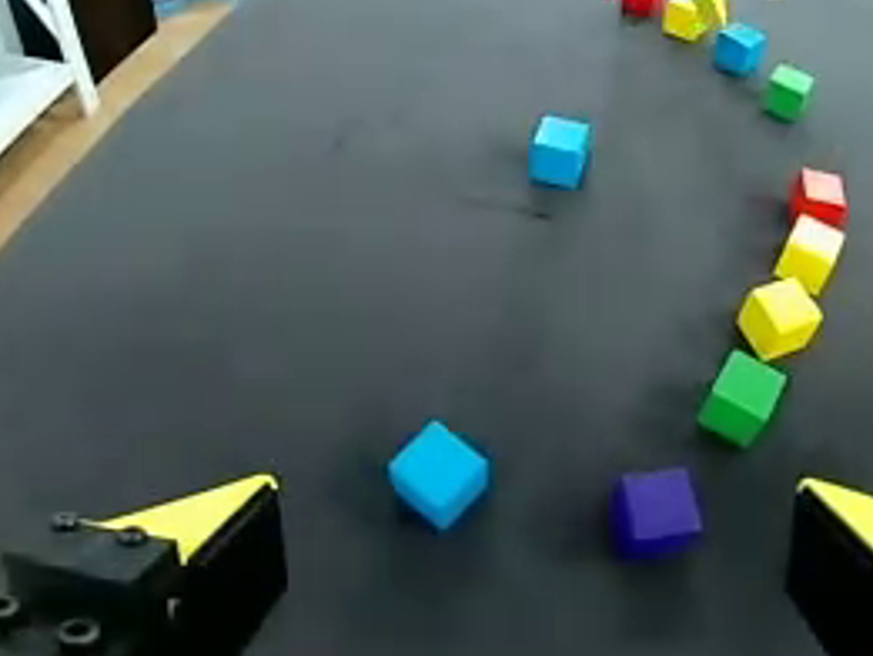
What width must the gripper clear to close on the blue cube seen at (436, 473)?
(A) 3.8 cm
(B) 8.2 cm
(A)
